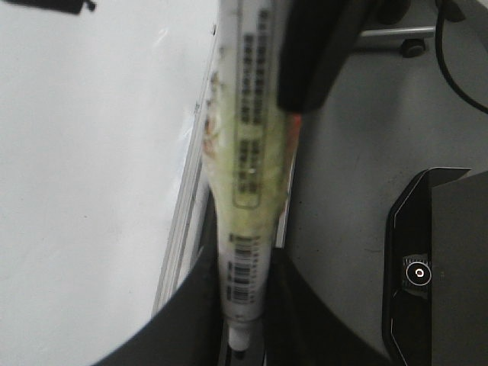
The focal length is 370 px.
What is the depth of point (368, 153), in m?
1.080
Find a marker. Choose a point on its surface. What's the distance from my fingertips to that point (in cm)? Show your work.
Where the fingertips would meet: pixel (243, 274), depth ~ 11.6 cm
Marker: pixel (252, 136), depth ~ 7.3 cm
Forward = object depth - fingertip depth = 7.3 - 11.6 = -4.3 cm
Right of the fingertips ~ 0.2 cm
Down from the fingertips ~ -3.9 cm
Distance = sqrt(forward**2 + right**2 + down**2) = sqrt((-4.3)**2 + 0.2**2 + (-3.9)**2) = 5.8 cm
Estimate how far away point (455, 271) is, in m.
0.717
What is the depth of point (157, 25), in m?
0.271
